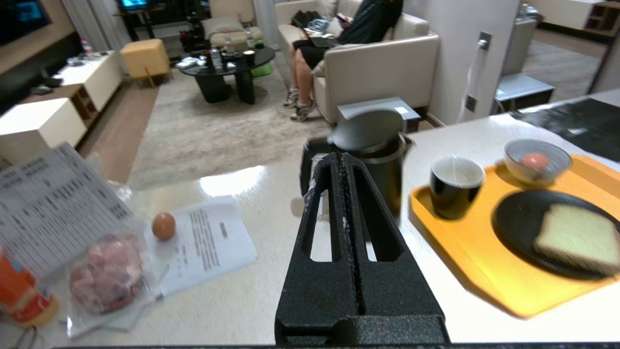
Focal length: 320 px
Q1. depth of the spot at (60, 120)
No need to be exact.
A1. 245 cm, roughly.

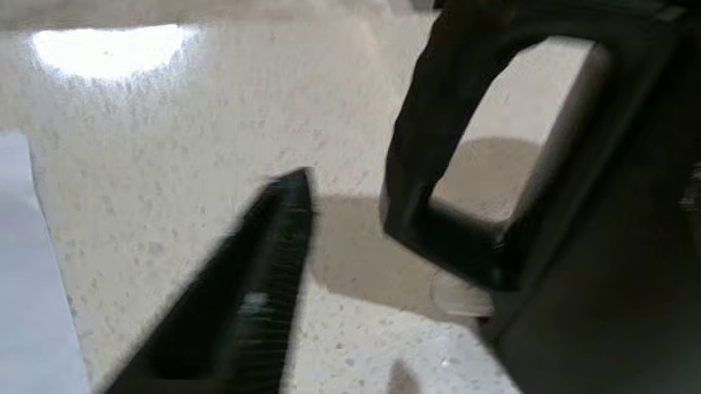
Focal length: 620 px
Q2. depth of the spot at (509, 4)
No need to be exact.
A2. 16 cm, roughly.

